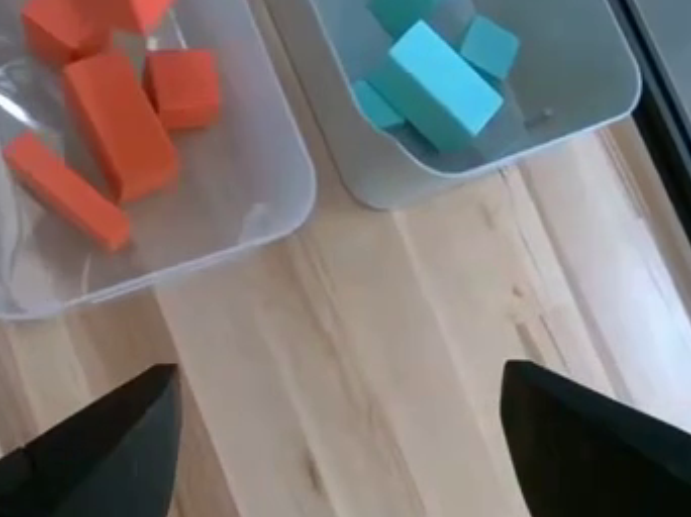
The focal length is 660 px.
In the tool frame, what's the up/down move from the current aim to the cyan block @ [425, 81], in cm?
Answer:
up by 3.2 cm
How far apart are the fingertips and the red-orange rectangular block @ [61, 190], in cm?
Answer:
21.5 cm
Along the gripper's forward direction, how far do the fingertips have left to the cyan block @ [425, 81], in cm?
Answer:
24.4 cm
